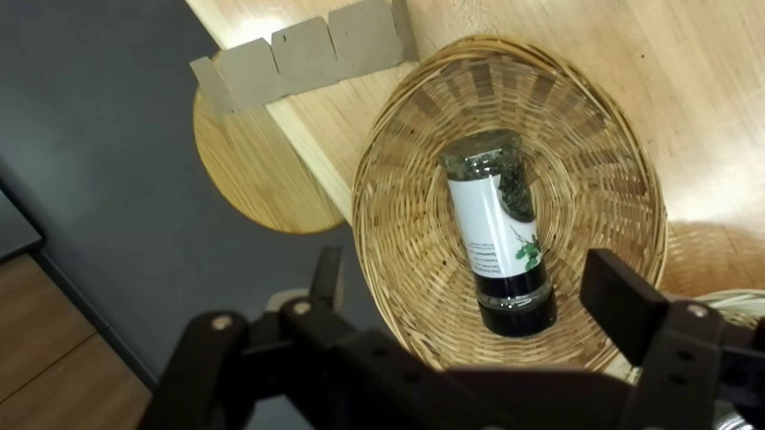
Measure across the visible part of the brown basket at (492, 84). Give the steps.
True size ≈ 16.8 cm
Opposite edges: (353, 201), (662, 202)
Size in pixels = √((662 − 353)² + (202 − 201)²) = 309 px
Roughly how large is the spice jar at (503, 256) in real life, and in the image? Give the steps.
True size ≈ 13.2 cm
Opposite edges: (477, 133), (520, 336)
Size in pixels = √((520 − 477)² + (336 − 133)²) = 208 px
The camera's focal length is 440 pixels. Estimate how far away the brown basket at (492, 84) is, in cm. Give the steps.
Depth = focal length × true size / size in pixels = 440 × 16.8 / 309 = 23.9 cm
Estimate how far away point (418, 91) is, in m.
0.238
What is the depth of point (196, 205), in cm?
162.0
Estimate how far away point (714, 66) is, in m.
0.245
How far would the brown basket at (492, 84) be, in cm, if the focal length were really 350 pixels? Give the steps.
Depth = focal length × true size / size in pixels = 350 × 16.8 / 309 = 19.0 cm
